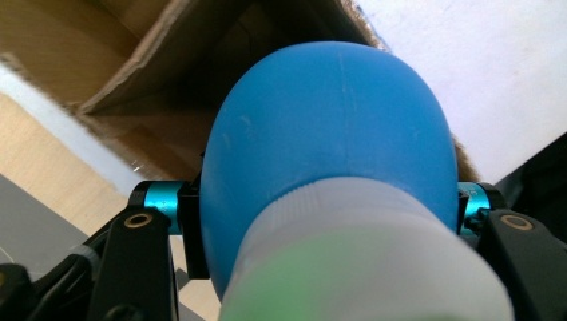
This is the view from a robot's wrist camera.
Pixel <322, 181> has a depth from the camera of 7.8 cm.
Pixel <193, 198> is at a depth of 9.8 cm.
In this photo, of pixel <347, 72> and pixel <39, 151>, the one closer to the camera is pixel <347, 72>.
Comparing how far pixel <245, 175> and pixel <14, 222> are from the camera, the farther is pixel <14, 222>.
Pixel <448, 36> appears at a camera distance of 25.6 cm.
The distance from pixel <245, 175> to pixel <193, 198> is 2.6 cm.
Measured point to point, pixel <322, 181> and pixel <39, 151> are 29.6 cm apart.
